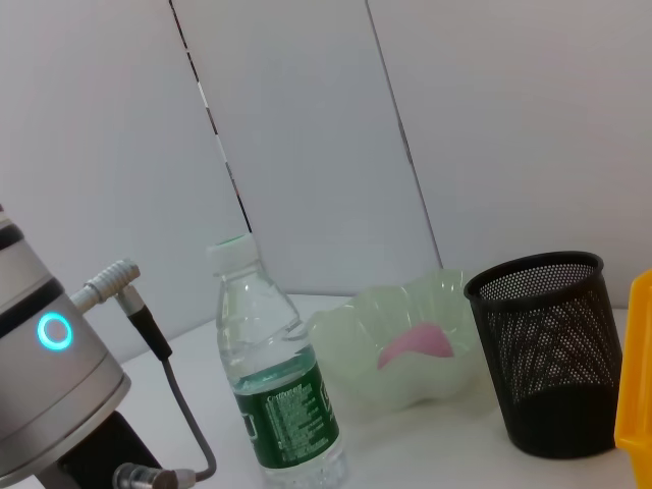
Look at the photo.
> Taking depth into account, what's the distance between the bottle at [276, 391] and the green fruit plate at [346, 341]?
(1) 61.9 cm
(2) 20.7 cm
(3) 107.1 cm
(4) 35.8 cm
(2)
> How far does the camera sit from the green fruit plate at [346, 341]?
(1) 10.6 cm
(2) 33.4 cm
(3) 18.8 cm
(4) 59.1 cm
(4)
> What's the 3D distance pixel [269, 327] to pixel [295, 196]?
(1) 29.2 cm
(2) 49.3 cm
(2)
